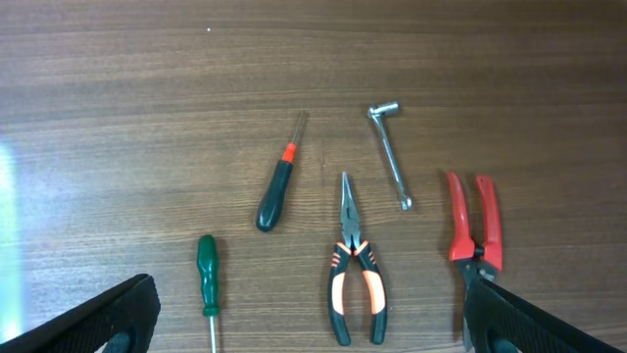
**Would a 50 centimetres advance of the gripper push its fingertips past the spot where they're even with the black-and-red screwdriver at (x=276, y=186)? (yes/no)**
Yes

**Determine whether the gripper lies to the right or left of the small metal wrench at (x=396, y=175) in image coordinates.**
left

**which direction does the black-and-red screwdriver at (x=276, y=186) need to be dragged to reach the small metal wrench at (x=396, y=175), right or left?**
right

